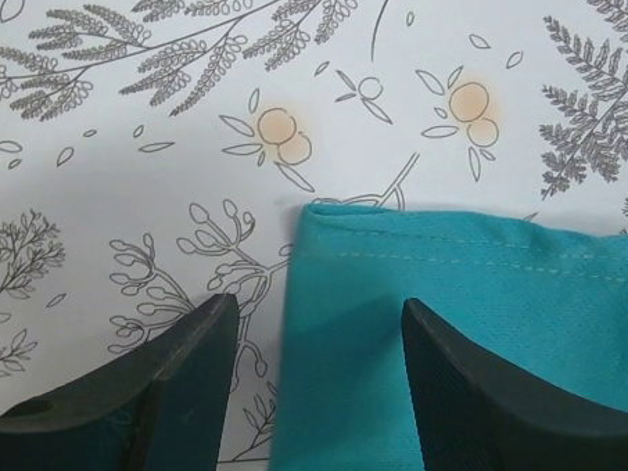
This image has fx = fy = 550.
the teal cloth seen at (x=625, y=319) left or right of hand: Right
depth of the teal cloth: 0.16 m
